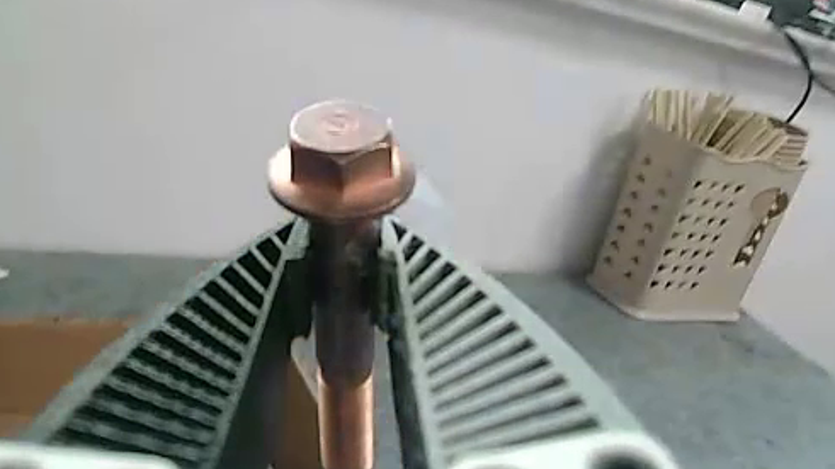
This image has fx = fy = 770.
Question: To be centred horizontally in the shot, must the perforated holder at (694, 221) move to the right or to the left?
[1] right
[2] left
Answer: 2

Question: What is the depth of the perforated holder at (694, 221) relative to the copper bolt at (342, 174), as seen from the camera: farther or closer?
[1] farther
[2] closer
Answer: 1

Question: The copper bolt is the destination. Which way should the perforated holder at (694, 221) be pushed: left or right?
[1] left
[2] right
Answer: 1

